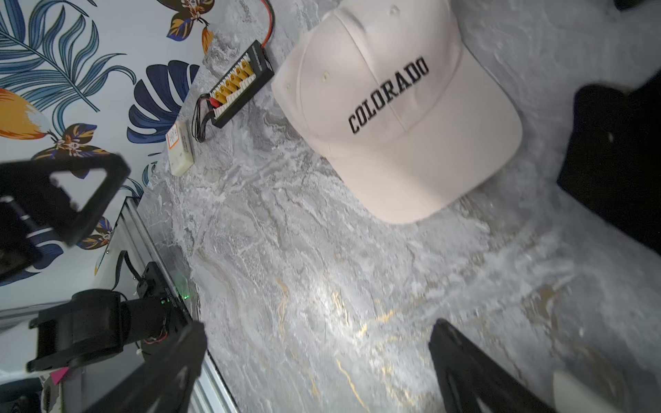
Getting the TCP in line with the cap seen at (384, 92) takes 2.2in right and 3.1in up.
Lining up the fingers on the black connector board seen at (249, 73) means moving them 4.6in left and 3.7in up.
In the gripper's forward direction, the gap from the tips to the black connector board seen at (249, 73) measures 14.0in.
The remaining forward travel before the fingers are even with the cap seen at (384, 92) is 6.4in.
